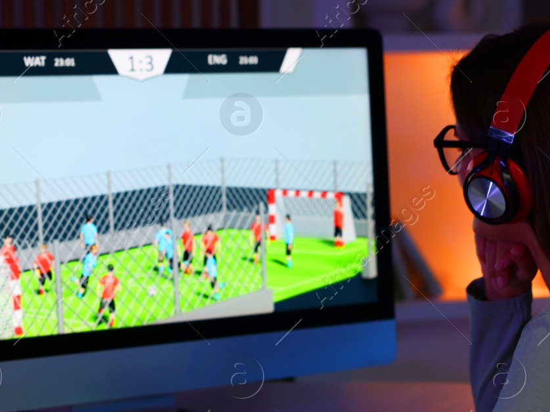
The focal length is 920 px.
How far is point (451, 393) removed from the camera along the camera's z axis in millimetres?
1482

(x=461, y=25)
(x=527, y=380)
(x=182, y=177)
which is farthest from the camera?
(x=461, y=25)

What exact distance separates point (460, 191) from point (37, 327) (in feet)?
5.53

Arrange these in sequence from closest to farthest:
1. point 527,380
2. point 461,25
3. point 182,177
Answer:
1. point 527,380
2. point 182,177
3. point 461,25

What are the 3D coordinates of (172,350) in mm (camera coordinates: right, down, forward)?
(-139, 197, 1262)

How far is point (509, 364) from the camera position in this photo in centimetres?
111

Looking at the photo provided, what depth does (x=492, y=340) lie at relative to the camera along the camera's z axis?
1.14 metres

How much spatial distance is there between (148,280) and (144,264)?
22mm

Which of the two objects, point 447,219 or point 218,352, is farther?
point 447,219

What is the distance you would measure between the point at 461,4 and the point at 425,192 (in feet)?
1.72

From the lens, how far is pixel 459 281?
2.60 m

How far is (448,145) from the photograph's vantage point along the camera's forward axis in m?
1.01

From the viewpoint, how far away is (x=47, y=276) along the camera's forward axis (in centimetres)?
120

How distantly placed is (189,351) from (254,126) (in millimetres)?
323

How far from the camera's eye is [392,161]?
2.52m

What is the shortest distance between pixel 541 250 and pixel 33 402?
660mm

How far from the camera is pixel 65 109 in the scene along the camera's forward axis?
1.23 meters

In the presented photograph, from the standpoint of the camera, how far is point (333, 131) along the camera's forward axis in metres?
1.33

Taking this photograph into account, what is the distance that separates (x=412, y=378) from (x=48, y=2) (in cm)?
136

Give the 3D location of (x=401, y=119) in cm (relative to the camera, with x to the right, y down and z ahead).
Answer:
(35, -24, 252)

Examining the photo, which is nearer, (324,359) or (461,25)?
(324,359)

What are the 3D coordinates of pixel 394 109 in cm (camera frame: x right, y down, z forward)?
(33, -26, 251)

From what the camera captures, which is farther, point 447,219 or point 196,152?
point 447,219
